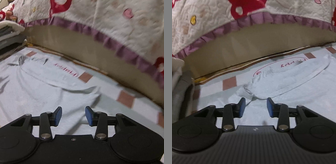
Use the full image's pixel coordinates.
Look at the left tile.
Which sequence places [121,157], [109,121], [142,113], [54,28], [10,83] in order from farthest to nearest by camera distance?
[54,28], [10,83], [142,113], [109,121], [121,157]

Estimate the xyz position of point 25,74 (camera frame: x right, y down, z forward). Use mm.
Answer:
(-262, -37, 381)

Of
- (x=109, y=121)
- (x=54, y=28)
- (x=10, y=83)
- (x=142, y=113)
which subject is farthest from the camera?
(x=54, y=28)

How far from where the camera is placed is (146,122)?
25.4 centimetres

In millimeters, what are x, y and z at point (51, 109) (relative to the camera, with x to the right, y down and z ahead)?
(-93, 85, 270)

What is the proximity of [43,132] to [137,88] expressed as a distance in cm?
40.3

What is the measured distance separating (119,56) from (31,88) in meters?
0.34

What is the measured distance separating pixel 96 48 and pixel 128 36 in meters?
0.16

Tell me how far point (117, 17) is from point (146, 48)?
134 mm

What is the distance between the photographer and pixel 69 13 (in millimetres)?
339

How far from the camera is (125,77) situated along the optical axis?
1.225ft

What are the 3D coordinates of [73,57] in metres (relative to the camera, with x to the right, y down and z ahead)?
(-0.047, -0.132, 0.506)

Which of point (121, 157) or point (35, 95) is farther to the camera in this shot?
point (35, 95)

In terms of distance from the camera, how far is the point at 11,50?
21.98 inches

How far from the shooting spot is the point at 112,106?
0.986ft

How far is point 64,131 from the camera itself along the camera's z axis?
228mm

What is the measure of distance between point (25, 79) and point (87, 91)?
0.27 m

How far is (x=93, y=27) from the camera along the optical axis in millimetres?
328

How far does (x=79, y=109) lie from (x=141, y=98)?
0.26 meters

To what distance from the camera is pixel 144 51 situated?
0.772 ft

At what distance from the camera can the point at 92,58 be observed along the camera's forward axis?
0.43 metres

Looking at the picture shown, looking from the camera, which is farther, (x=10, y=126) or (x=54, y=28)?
(x=54, y=28)
